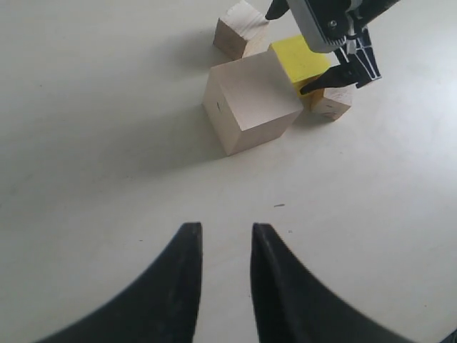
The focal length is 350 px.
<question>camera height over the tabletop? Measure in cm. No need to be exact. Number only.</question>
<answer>40</answer>
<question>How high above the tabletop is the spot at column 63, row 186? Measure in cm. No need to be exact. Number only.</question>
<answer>0</answer>
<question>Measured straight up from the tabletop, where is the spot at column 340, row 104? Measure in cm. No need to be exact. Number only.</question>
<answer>4</answer>
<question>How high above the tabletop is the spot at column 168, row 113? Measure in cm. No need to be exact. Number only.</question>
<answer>0</answer>
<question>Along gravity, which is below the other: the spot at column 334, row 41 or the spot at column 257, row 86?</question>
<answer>spot at column 257, row 86</answer>
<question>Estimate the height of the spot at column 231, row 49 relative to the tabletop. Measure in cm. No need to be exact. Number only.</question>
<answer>2</answer>
